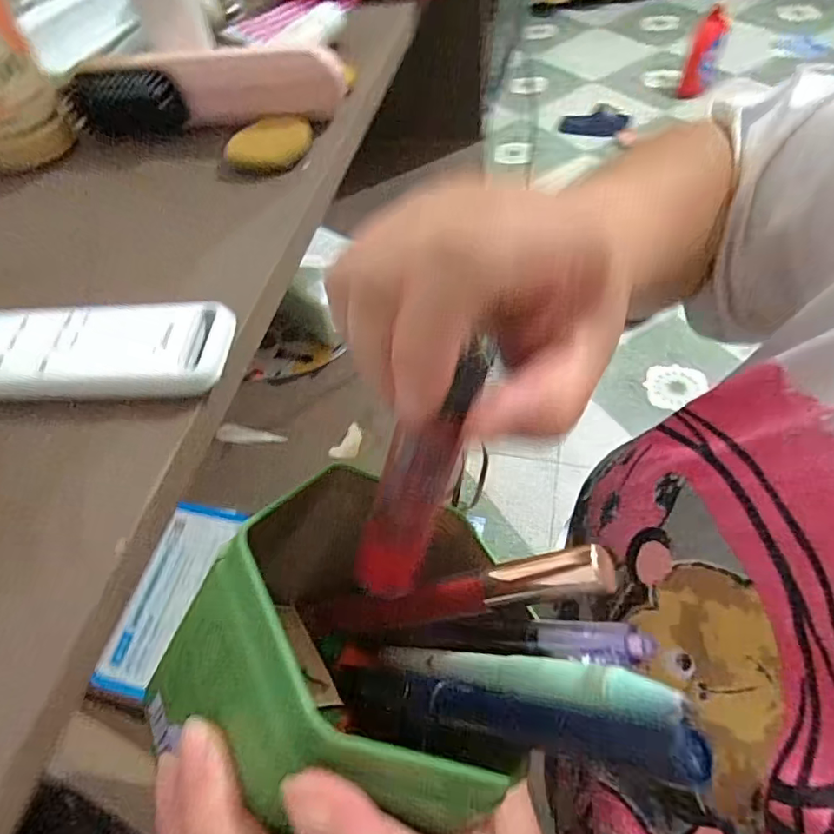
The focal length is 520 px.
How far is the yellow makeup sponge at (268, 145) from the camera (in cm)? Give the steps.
Edge pixels: (224, 149), (313, 142)
Real span ≈ 5.5 cm
Apparent span = √((313 - 224)² + (149 - 142)²) = 89 px
Depth = focal length × real span / apparent span = 520 × 5.5 / 89 = 32.1 cm
